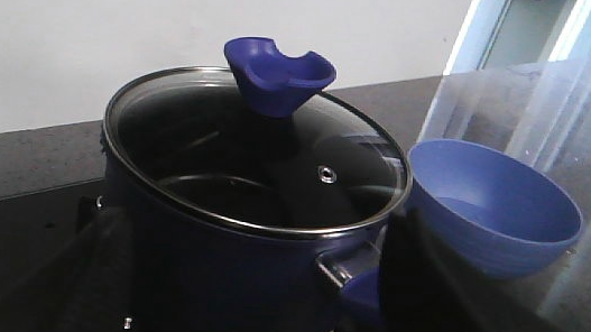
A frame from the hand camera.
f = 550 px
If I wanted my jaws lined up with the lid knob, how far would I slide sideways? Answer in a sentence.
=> Measured sideways from the fingers, the position of the lid knob is 0.4 in right.
